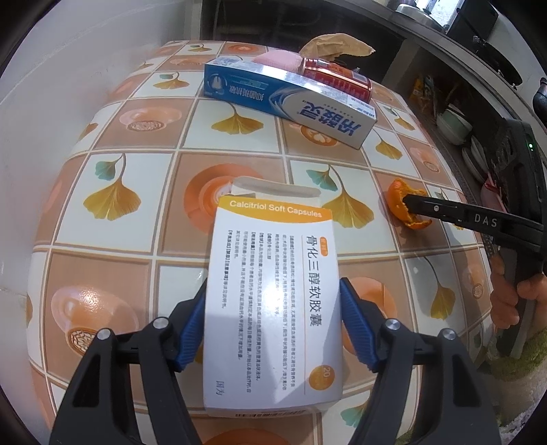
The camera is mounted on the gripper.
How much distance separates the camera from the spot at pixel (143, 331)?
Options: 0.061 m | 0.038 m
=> 0.061 m
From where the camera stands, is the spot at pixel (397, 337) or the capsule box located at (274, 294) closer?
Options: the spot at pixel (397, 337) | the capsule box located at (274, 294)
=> the spot at pixel (397, 337)
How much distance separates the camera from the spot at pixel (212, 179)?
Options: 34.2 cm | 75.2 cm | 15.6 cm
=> 15.6 cm
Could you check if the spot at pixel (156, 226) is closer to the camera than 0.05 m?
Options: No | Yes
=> No
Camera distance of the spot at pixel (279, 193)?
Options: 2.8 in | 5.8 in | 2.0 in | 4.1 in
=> 5.8 in
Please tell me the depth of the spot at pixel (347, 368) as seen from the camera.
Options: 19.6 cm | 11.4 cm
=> 11.4 cm
